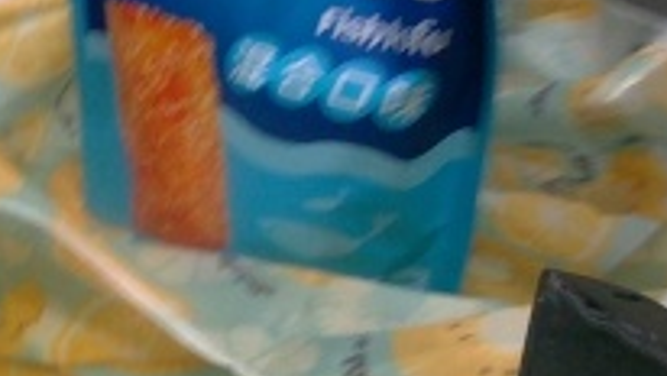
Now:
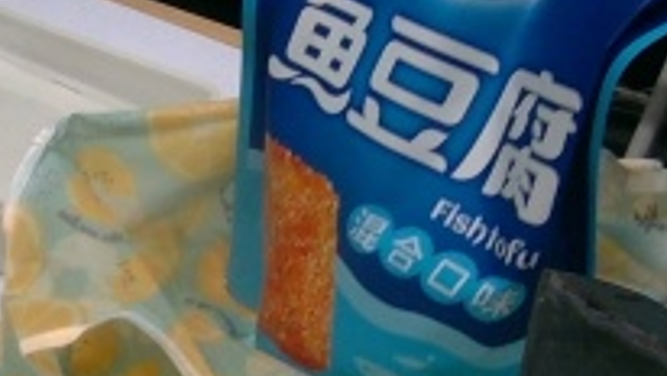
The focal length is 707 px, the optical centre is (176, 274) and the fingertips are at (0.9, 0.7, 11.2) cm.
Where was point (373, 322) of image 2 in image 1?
[273, 169]
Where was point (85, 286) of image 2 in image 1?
out of view
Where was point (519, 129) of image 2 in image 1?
out of view
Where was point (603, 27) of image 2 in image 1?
out of view
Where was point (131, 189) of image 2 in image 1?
out of view
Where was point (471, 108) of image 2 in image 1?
out of view
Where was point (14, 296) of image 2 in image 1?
out of view
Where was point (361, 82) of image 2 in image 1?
out of view
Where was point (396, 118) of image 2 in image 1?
out of view
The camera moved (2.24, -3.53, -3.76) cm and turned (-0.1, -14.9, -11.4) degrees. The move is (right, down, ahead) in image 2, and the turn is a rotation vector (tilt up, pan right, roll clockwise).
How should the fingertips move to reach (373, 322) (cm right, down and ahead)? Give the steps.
In image 1: (273, 169)
Lens distortion: small
With the camera's turn undone = (273, 169) rotated by (0.1, 14.9, 11.4) degrees = (492, 202)
Disparity in y = 202 - 322 = -120 px
Pixels from centre = 202 - 274 = -72 px
Depth = (focal length × move down - pixels from centre × move ahead) / disparity = (707 × (-3.53) - (-72) × (-3.76)) / (-120) = (-2495.71 - 270.72) / (-120) = -2766.43 / (-120) = 23.1 cm
Right of the camera = (x - centre x) × depth / focal length = (373 - 176) × 23.1 / 707 = 6.4 cm
Down from the camera = (y - centre y) × depth / focal length = (322 - 274) × 23.1 / 707 = 1.6 cm
Offset = (right, down, depth) - fingertips = (6.4, 1.6, 23.1) - (0.9, 0.7, 11.2) = (5.5, 0.9, 11.9) cm
Between the fingers? no
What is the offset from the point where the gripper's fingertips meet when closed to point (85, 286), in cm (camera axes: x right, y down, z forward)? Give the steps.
In image 1: out of view, so can't triangulate
Depth ≈ 24.8 cm
Right of the camera = (x - centre x) × depth / focal length = (85 - 176) × 24.8 / 707 = -3.2 cm
Down from the camera = (y - centre y) × depth / focal length = (286 - 274) × 24.8 / 707 = 0.4 cm
Offset = (right, down, depth) - fingertips = (-3.2, 0.4, 24.8) - (0.9, 0.7, 11.2) = (-4.1, -0.3, 13.6) cm
Between the fingers? no
